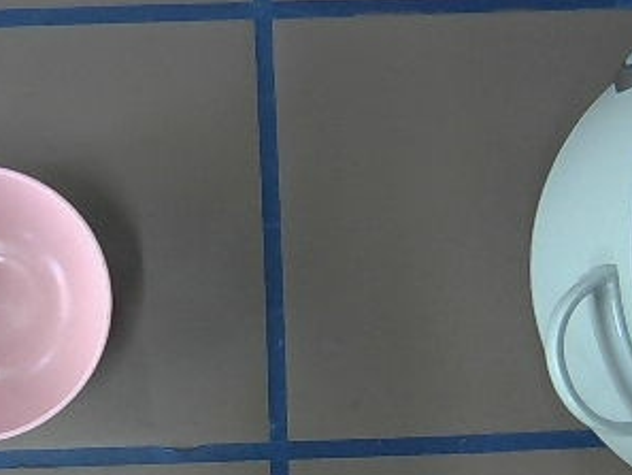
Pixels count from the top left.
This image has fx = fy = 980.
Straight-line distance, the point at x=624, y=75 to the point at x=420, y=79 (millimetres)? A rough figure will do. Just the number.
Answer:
110
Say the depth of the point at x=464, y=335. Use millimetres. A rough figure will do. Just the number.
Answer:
545
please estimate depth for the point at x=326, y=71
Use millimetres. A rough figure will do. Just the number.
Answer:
549
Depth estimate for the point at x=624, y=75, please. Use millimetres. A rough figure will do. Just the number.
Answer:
490
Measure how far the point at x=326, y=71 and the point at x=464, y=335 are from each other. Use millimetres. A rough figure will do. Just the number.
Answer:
162
